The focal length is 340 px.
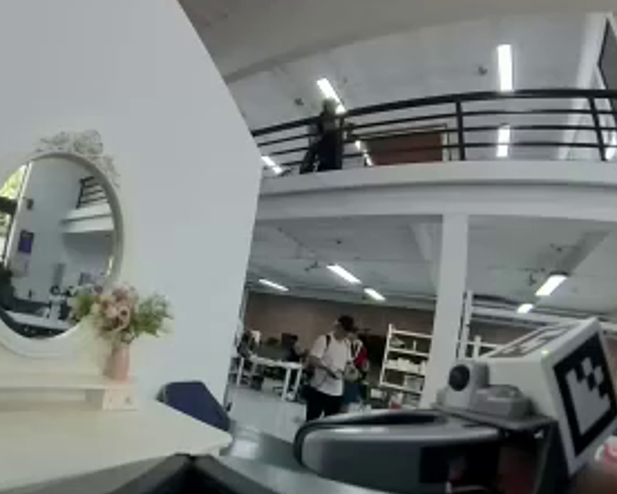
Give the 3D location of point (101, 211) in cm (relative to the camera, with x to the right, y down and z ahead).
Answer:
(-66.7, -13.9, 97.6)

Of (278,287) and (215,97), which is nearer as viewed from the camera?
(215,97)

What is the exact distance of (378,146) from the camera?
3.61 metres

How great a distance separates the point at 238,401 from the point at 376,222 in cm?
376.6

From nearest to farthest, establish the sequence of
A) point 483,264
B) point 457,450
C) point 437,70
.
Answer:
point 457,450 → point 483,264 → point 437,70

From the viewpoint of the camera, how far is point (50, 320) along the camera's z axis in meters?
0.80

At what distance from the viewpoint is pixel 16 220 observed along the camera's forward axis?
700 mm

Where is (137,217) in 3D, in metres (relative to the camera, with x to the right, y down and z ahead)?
(-0.579, -0.115, 1.070)

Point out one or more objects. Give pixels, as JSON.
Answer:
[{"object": "oval mirror", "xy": [48, 240]}]

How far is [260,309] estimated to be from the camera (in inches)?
255.07

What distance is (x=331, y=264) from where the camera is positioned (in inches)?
226.05

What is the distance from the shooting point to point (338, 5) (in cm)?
399.4

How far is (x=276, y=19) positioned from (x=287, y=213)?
8.831ft

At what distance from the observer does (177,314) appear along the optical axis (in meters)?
1.29

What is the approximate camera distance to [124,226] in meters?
0.99

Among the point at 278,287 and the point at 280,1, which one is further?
the point at 278,287

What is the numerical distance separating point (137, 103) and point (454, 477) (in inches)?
52.67

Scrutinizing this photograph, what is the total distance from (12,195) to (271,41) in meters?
4.37
